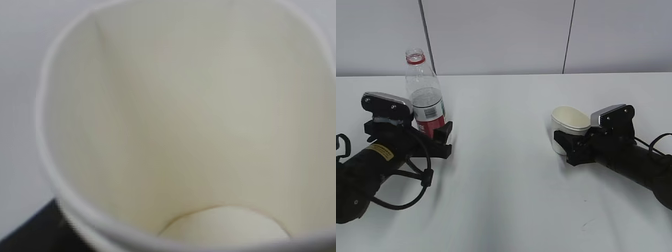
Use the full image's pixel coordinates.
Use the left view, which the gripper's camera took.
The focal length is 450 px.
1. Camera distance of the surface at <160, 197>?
16.2 cm.
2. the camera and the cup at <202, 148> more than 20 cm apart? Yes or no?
No.
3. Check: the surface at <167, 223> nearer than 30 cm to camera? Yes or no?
Yes.
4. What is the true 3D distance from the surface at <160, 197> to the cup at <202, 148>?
2.4 cm.
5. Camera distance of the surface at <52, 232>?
8.9 cm.
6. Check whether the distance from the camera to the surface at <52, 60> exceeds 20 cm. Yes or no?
No.
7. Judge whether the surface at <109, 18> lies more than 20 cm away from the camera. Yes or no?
No.
